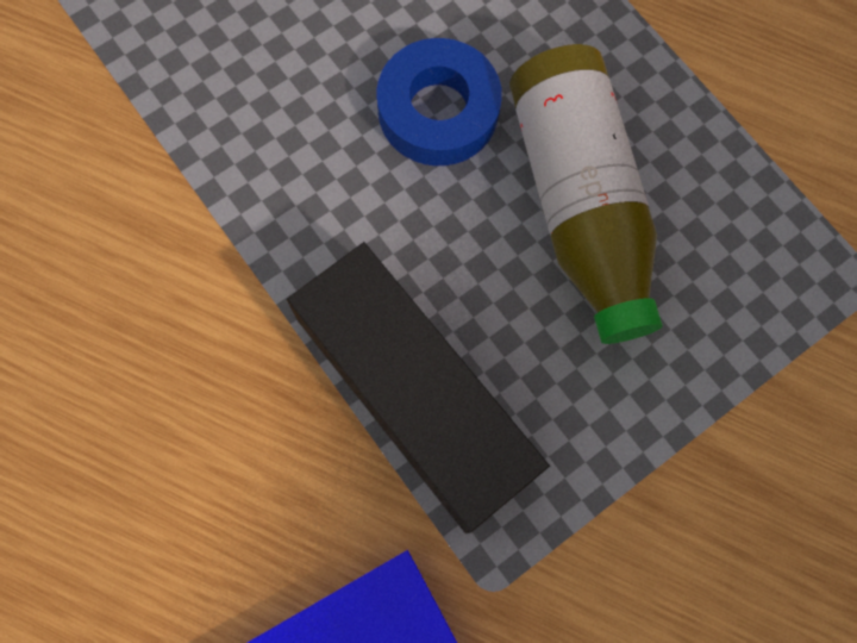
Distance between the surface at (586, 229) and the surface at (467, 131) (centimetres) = 8.8
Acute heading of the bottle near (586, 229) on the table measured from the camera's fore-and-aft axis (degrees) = 17
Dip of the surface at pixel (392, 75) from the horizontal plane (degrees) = 0
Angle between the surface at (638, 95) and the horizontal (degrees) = 0
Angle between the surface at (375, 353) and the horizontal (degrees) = 0
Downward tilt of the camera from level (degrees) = 75
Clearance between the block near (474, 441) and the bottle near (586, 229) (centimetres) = 6.1
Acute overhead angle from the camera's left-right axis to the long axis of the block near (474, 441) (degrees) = 51
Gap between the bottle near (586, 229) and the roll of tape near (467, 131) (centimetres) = 0.4
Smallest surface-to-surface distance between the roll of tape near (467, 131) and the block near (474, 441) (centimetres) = 6.6
